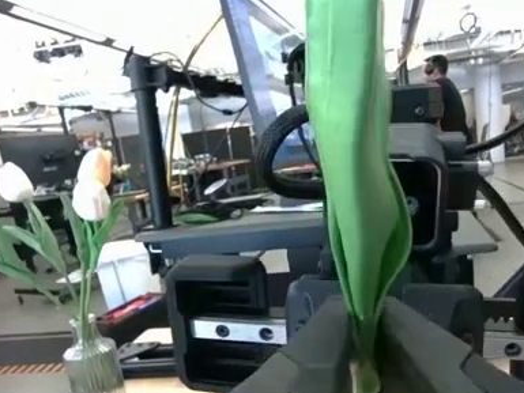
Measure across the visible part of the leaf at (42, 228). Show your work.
Real span ≈ 8.9 cm
Edges: (34, 204), (56, 270)
Span in the image = √((56 - 34)² + (270 - 204)²) = 70 px
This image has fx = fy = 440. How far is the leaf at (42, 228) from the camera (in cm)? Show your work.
Depth = focal length · real span / span in the image = 440 · 8.9 / 70 = 55.9 cm
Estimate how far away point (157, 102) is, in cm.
102.1
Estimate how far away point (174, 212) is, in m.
1.09
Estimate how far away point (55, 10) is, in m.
3.54
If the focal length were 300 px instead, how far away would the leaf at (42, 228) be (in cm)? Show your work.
Depth = focal length · real span / span in the image = 300 · 8.9 / 70 = 38.1 cm
